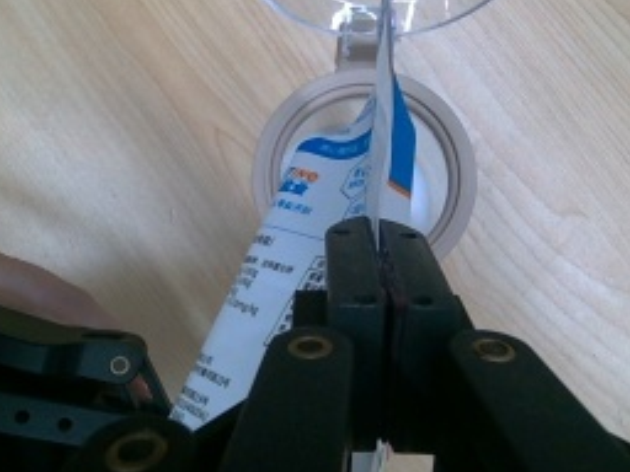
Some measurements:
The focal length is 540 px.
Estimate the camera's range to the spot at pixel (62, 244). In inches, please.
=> 11.0
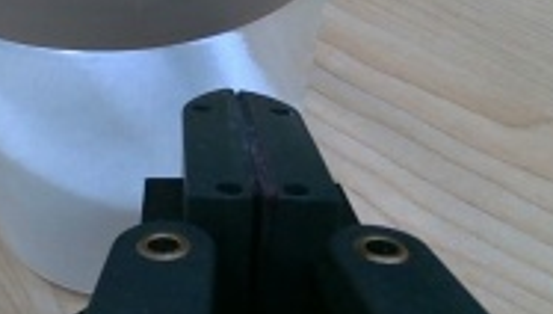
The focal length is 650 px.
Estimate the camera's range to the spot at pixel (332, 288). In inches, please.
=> 2.9
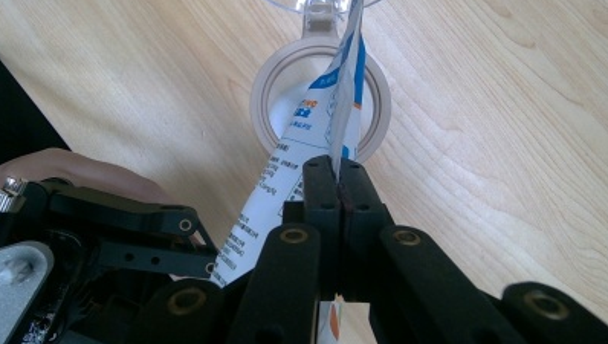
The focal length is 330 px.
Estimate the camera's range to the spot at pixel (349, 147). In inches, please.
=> 5.3
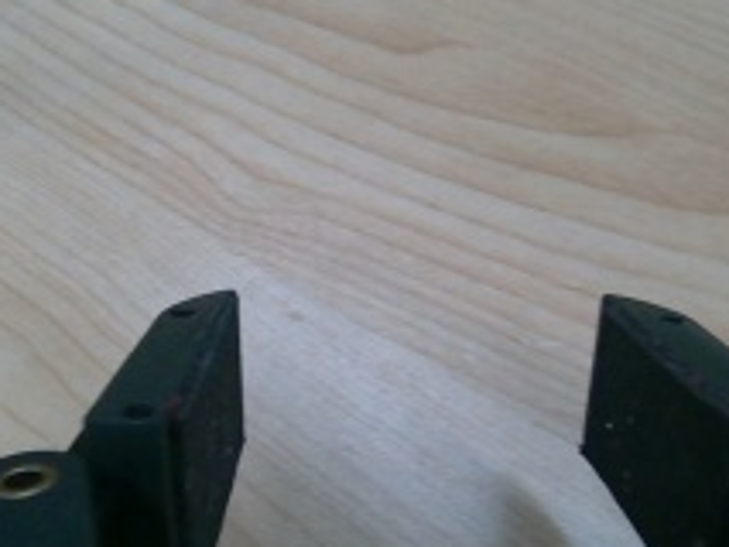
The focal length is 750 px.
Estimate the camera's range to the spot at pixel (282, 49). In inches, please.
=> 7.3
